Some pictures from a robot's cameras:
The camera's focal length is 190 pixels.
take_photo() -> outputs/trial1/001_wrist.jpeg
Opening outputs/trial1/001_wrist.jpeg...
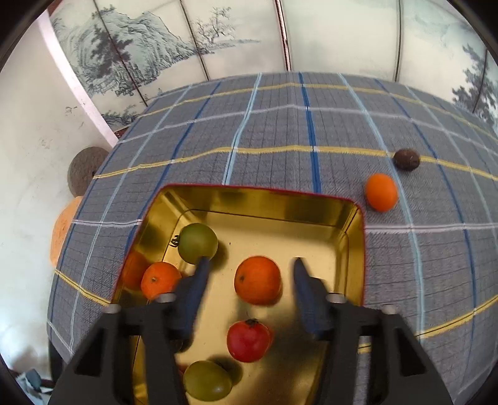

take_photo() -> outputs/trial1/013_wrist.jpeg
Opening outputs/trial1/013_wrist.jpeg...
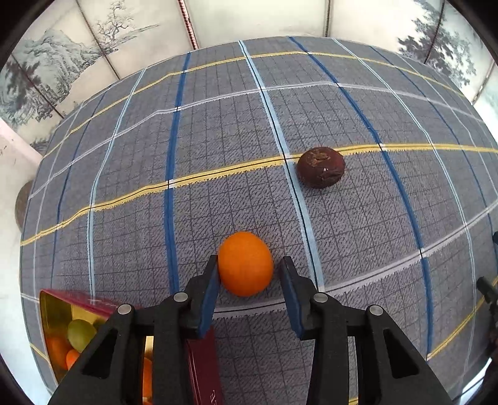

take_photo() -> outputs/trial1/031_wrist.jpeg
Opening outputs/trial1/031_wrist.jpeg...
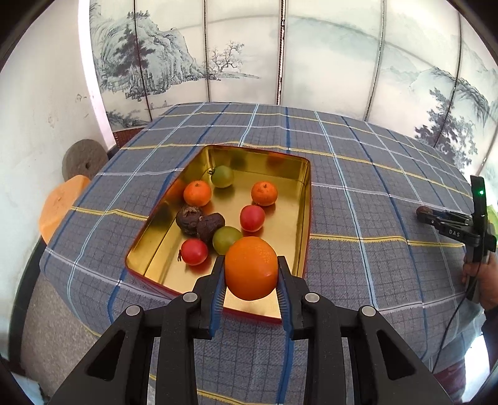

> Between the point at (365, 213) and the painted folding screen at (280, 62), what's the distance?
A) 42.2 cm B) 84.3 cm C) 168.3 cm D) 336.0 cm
B
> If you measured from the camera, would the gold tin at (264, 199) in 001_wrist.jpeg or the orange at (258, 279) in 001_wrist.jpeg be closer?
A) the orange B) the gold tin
A
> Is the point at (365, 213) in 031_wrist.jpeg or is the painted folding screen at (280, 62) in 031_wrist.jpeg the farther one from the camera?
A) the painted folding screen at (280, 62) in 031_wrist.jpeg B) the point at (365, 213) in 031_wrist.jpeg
A
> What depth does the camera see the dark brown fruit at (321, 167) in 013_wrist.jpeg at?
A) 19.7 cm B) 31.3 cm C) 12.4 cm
C
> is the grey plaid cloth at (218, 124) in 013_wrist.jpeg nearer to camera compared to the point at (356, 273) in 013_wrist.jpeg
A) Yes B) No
B
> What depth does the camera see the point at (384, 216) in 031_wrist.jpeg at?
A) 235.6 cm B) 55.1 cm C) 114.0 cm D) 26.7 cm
D
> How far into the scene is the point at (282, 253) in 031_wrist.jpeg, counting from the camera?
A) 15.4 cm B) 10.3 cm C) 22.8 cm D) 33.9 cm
C
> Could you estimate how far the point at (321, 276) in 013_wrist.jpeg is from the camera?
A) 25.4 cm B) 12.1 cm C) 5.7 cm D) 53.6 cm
B
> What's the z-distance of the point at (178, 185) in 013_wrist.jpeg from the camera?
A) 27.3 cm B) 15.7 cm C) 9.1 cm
B
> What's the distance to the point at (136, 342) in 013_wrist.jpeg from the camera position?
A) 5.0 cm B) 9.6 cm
A
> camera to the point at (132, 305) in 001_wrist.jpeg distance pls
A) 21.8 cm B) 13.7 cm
B
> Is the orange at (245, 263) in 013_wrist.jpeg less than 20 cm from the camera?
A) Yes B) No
A
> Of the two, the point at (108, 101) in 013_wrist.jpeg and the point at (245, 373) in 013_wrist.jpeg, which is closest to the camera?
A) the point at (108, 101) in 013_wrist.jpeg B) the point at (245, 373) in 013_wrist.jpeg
B
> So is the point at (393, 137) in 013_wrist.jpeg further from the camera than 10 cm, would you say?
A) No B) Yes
B
